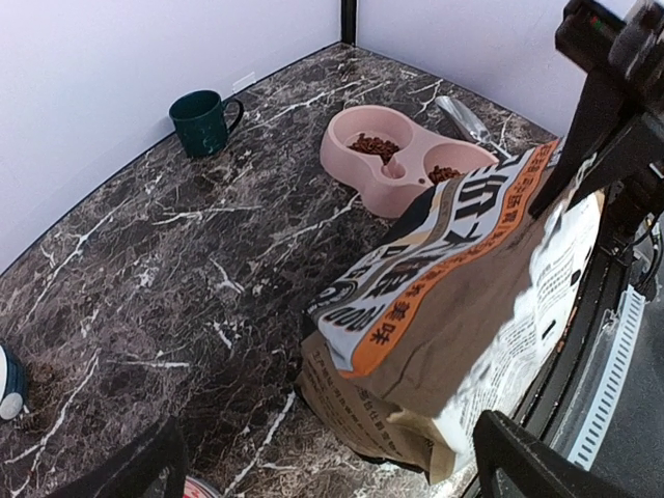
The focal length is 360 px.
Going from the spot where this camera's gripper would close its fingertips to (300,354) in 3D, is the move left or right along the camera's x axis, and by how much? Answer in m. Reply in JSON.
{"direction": "left", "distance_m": 0.028}

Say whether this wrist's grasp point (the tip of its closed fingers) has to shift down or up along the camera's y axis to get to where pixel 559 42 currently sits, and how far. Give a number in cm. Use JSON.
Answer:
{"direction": "up", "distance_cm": 14.4}

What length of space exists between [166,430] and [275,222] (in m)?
0.41

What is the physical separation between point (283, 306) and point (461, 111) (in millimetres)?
426

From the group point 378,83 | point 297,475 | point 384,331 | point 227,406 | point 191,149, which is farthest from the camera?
point 378,83

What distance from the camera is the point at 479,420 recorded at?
90 mm

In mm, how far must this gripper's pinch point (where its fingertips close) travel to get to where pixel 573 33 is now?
178

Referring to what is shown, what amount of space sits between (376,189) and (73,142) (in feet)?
1.66

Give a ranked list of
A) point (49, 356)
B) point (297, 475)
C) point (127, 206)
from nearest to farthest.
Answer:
point (297, 475), point (49, 356), point (127, 206)

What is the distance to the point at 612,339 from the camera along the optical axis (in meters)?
0.36

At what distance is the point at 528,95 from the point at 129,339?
34.00 inches

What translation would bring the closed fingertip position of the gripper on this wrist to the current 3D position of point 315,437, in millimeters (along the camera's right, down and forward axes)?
(-10, 136, 237)

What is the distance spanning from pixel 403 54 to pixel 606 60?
2.709 feet

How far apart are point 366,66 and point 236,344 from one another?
2.142ft

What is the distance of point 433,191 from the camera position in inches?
11.24

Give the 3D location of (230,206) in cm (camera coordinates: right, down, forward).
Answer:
(-13.4, -6.3, 50.3)

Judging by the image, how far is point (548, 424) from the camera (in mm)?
316

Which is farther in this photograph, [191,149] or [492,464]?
[191,149]

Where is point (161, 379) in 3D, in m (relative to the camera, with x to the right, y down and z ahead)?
(-0.187, 0.148, 0.365)

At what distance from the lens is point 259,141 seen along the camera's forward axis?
584 millimetres

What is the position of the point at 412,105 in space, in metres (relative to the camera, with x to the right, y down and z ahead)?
(0.172, -0.281, 0.637)

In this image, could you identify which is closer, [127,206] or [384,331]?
[384,331]

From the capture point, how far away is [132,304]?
41.9 centimetres

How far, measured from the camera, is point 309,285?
428mm

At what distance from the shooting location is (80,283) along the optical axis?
438 millimetres

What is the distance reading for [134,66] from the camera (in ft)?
1.64
